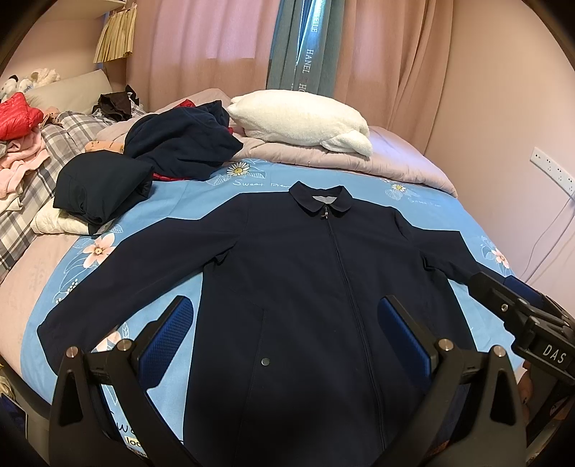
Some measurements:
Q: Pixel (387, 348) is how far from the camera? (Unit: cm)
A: It's 29.1cm away.
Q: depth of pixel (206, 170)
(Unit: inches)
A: The depth is 24.4in.
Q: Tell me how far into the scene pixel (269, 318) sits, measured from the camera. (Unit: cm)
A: Close to 31.9cm.
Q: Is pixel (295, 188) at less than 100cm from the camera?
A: yep
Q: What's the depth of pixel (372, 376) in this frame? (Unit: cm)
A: 25.5cm from the camera.
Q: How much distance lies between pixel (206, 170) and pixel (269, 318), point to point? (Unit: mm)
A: I'd say 494mm.
